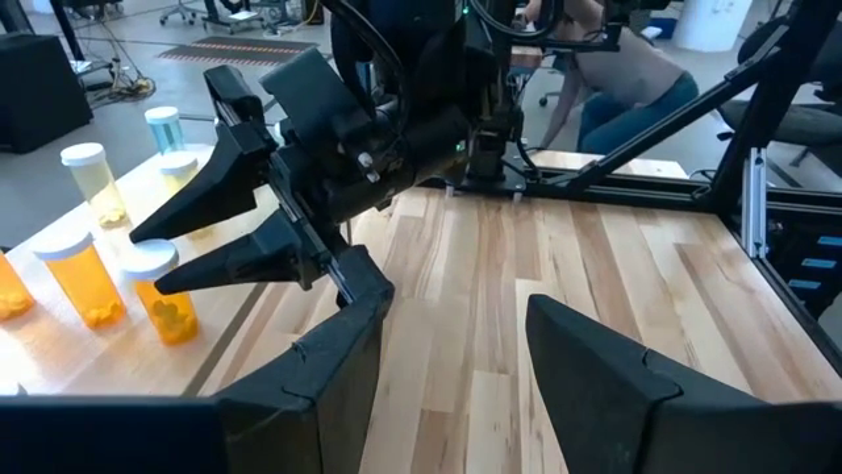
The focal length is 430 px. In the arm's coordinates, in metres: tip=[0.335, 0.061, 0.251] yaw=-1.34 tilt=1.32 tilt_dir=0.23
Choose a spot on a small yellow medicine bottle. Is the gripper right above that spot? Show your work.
Small yellow medicine bottle: pixel (83, 157)
Going straight down, the gripper lands: below the picture
Offset right in the picture ≈ -0.257 m
Offset up in the picture ≈ 0.207 m
Picture right, in the arm's axes = (cos(yaw), sin(yaw)) = (cos(-1.34), sin(-1.34)) = (0.229, -0.973)
Picture up, in the arm's axes = (-sin(yaw), cos(yaw)) = (0.973, 0.229)
Move = offset right × picture right + offset up × picture up = -0.257 × (0.229, -0.973) + 0.207 × (0.973, 0.229) = (0.143, 0.297) m
Goal = tip + move = (0.335, 0.061) + (0.143, 0.297) = (0.478, 0.358) m
Length of the move = √(0.143² + 0.297²) = 0.330 m
Lined up (within 0.02 m)? 0.330 ≥ 0.02, so no
